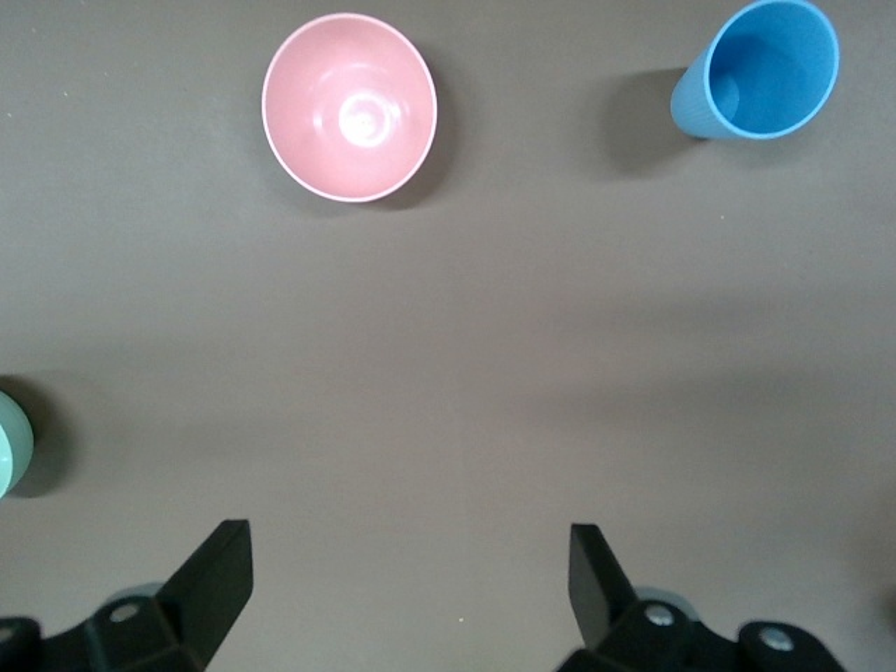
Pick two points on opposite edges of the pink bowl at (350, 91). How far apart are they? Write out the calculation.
Real size ≈ 13.4 cm
Edges: (262, 107), (436, 107)
Size in the image = 436 - 262 = 174 px
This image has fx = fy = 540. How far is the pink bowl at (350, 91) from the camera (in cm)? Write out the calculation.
Depth = focal length * real size / size in the image = 540 * 13.4 / 174 = 41.6 cm
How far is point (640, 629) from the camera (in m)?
0.100
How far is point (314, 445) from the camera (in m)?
0.534
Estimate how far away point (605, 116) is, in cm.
45.1
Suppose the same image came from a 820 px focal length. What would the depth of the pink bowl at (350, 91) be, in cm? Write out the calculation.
Depth = focal length * real size / size in the image = 820 * 13.4 / 174 = 63.1 cm
